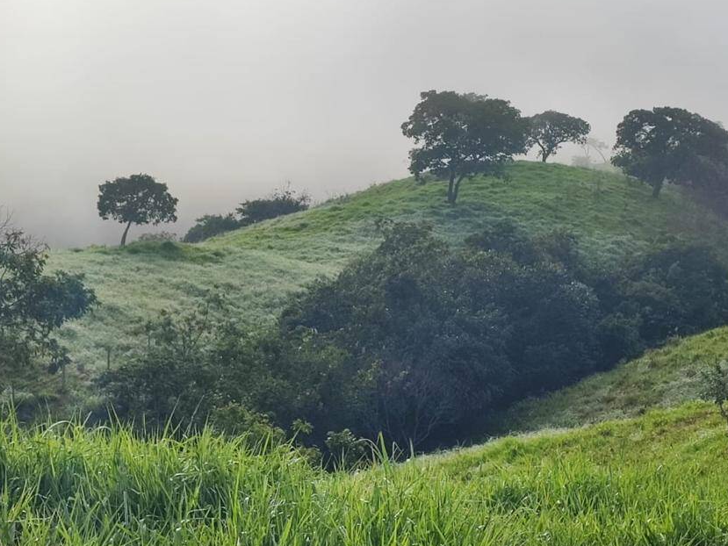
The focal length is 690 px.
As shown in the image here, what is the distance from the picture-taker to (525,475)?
25.6 feet

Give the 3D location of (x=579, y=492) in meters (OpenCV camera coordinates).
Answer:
(2.18, 2.22, 6.80)

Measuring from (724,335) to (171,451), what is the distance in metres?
35.1

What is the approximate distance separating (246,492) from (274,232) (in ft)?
218

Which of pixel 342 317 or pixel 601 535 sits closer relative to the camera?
pixel 601 535

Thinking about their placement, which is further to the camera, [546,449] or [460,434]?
[460,434]

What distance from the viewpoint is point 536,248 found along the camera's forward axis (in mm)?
54334

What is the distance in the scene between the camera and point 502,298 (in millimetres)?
44462

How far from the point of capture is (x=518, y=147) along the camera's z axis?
7694 centimetres

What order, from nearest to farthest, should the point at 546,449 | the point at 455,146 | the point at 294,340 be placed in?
1. the point at 546,449
2. the point at 294,340
3. the point at 455,146

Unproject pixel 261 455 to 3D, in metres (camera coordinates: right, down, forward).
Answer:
(-0.92, 1.65, 6.21)

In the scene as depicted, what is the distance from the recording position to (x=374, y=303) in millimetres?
39827

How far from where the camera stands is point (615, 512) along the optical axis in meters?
6.33

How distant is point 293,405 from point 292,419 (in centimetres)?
62

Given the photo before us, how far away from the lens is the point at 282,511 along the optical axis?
4.99 m

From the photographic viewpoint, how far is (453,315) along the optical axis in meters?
39.6

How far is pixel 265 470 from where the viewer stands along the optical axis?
19.3 feet

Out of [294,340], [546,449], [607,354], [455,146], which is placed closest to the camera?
[546,449]

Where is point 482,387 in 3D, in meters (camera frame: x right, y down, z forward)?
(6.52, 6.30, 37.32)

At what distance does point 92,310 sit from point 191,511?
36814 millimetres

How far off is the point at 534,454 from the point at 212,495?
45.9 ft

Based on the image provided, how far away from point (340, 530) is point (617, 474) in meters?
4.01
